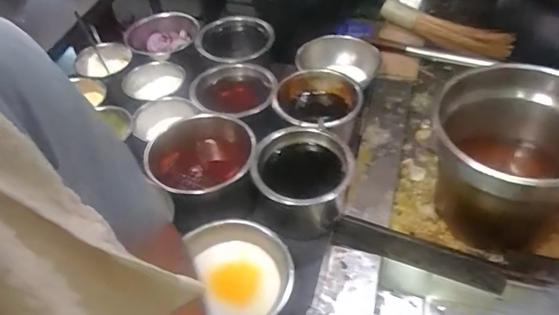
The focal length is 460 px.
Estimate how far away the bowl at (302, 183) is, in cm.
74.6
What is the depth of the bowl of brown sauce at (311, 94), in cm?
84.1
